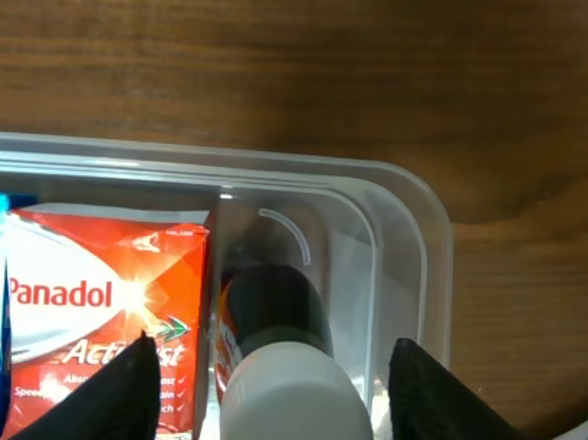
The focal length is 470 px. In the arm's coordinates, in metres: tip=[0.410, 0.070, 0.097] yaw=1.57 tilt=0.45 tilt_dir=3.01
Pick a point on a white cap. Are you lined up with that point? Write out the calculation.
White cap: pixel (296, 423)
Where the gripper would land: (273, 376)
Error right in the picture ≈ 0.002 m
Error up in the picture ≈ 0.002 m
Picture right, in the arm's axes = (cos(yaw), sin(yaw)) = (cos(1.57), sin(1.57)) = (0.001, 1.000)
Picture up, in the arm's axes = (-sin(yaw), cos(yaw)) = (-1.000, 0.001)
Move = error right × picture right + error up × picture up = 0.002 × (0.001, 1.000) + 0.002 × (-1.000, 0.001) = (-0.002, 0.002) m
New position = tip + move = (0.410, 0.070) + (-0.002, 0.002) = (0.408, 0.072) m
Length of the move = √((-0.002)² + 0.002²) = 0.003 m
Lined up (within 0.02 m)? 0.003 < 0.02, so yes
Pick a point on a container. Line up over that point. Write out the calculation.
Container: pixel (247, 183)
Where the gripper would land: (273, 376)
Error right in the picture ≈ -0.005 m
Error up in the picture ≈ 0.045 m
Picture right, in the arm's axes = (cos(yaw), sin(yaw)) = (cos(1.57), sin(1.57)) = (0.001, 1.000)
Picture up, in the arm's axes = (-sin(yaw), cos(yaw)) = (-1.000, 0.001)
Move = error right × picture right + error up × picture up = -0.005 × (0.001, 1.000) + 0.045 × (-1.000, 0.001) = (-0.045, -0.005) m
New position = tip + move = (0.410, 0.070) + (-0.045, -0.005) = (0.365, 0.065) m
Length of the move = √((-0.045)² + (-0.005)²) = 0.045 m
Lined up already (within 0.02 m)? 0.045 ≥ 0.02, so no
